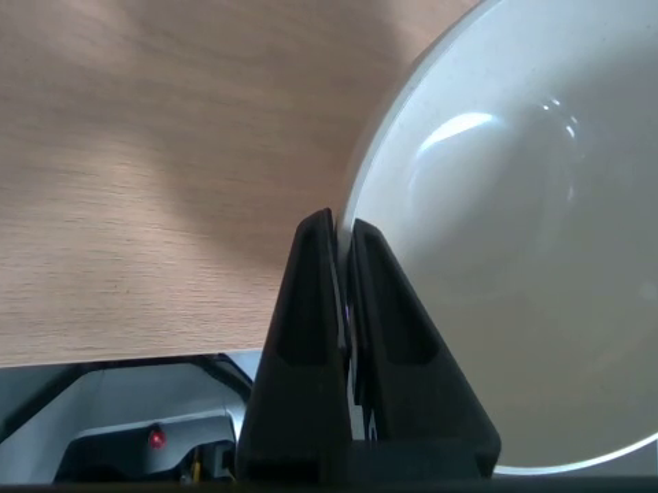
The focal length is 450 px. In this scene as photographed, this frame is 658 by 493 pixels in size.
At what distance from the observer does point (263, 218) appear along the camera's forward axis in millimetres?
182

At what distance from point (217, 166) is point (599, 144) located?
0.508 ft

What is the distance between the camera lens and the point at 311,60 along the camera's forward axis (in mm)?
196

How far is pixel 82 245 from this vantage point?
0.142 meters

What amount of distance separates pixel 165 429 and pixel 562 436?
2.151 feet

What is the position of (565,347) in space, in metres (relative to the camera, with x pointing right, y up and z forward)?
(0.102, -0.044, 0.196)

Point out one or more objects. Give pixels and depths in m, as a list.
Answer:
- large bowl [554,260]: 0.202 m

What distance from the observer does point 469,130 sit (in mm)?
175

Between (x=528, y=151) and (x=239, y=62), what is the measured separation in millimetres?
122

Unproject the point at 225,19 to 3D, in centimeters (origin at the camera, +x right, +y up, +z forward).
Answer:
(-4.0, 8.8, 17.2)

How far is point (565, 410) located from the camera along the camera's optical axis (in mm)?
185

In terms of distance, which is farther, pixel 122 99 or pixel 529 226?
pixel 529 226

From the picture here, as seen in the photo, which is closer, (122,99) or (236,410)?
(122,99)

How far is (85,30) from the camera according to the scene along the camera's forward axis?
0.467ft

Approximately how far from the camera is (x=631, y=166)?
0.617 feet

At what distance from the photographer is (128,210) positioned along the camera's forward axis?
15.0cm
